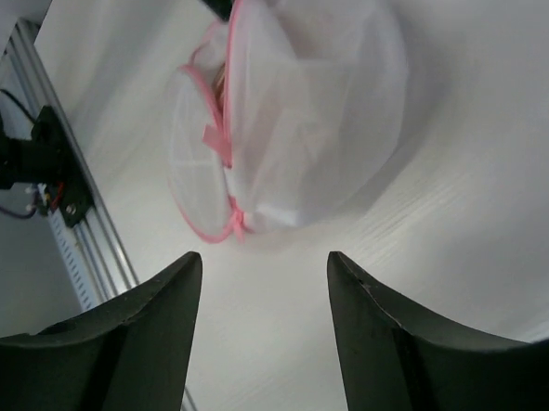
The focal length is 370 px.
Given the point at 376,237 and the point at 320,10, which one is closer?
the point at 320,10

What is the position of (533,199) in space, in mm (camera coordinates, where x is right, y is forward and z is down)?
(159, 222, -4)

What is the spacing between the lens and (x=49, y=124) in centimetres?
55.5

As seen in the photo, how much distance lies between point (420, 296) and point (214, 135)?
0.185 metres

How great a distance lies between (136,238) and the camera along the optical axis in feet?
1.479

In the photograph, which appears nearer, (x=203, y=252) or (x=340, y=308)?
(x=340, y=308)

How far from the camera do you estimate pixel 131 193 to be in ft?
1.498

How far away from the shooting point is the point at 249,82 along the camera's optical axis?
0.761ft

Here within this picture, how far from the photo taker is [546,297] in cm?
21.8

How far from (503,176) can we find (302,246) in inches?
6.24

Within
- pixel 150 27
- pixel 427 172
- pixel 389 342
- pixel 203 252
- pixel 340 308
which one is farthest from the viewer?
pixel 150 27

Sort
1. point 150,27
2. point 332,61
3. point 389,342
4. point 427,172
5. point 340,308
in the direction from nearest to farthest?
point 389,342, point 340,308, point 332,61, point 427,172, point 150,27

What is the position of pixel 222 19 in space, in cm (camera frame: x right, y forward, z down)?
(-4.1, 28.6, -14.6)

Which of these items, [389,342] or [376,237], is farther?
[376,237]

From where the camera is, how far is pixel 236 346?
0.360 m

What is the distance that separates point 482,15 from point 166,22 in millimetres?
327

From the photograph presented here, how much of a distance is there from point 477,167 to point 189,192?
221 mm

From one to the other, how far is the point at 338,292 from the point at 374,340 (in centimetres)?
4.2

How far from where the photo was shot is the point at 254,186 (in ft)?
0.841

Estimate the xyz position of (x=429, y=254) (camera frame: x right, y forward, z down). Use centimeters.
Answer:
(11.0, 25.7, 3.5)

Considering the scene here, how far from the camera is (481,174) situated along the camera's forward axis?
23.8 cm

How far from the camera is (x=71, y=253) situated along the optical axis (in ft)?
1.746

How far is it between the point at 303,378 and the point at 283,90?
0.792 ft
